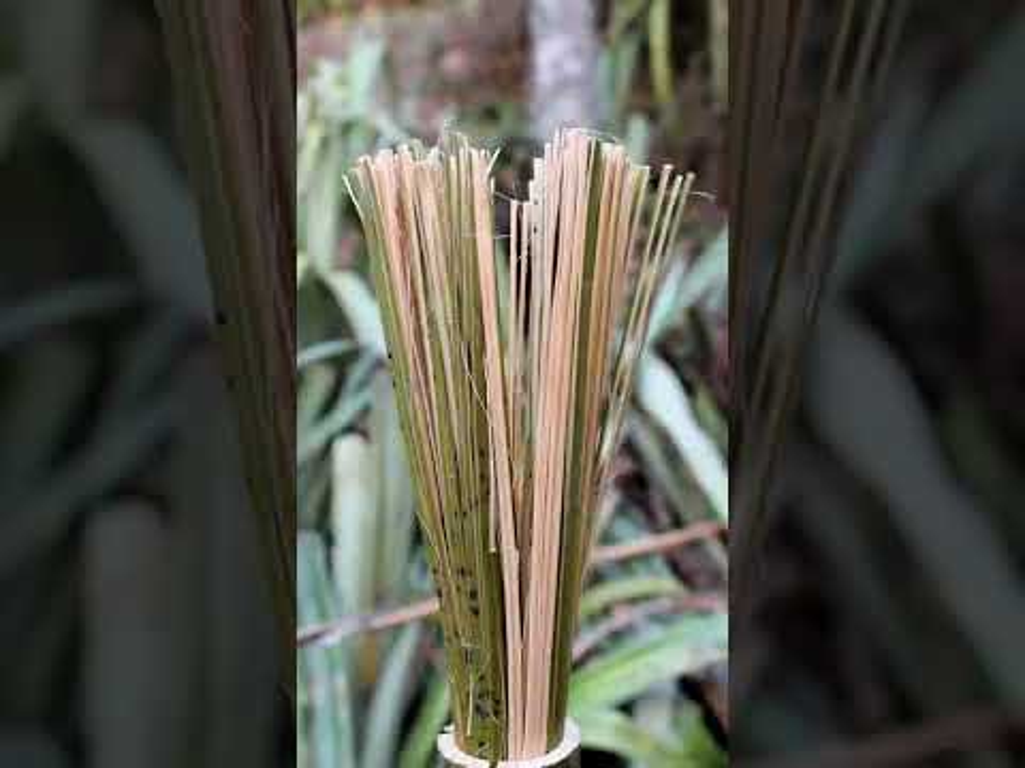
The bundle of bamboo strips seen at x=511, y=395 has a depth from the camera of 559 millimetres.
